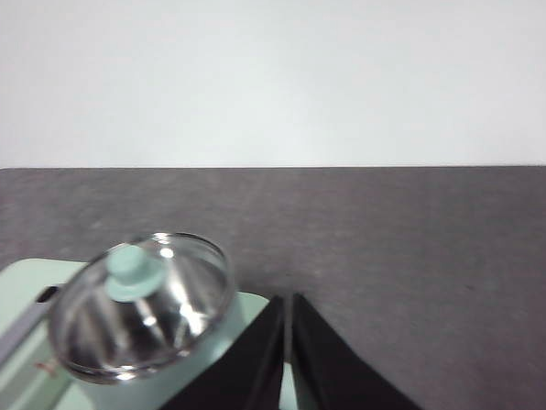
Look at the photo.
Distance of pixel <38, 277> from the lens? Its depth is about 49.7 cm.
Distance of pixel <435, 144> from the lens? Its depth is about 70.9 cm.
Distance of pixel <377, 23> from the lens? Its depth is about 62.7 cm.
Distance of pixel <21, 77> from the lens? Its depth is about 85.1 cm.
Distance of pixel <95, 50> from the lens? Its depth is about 77.6 cm.
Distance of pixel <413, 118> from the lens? Its depth is about 69.4 cm.
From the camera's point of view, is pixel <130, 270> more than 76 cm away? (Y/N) N.
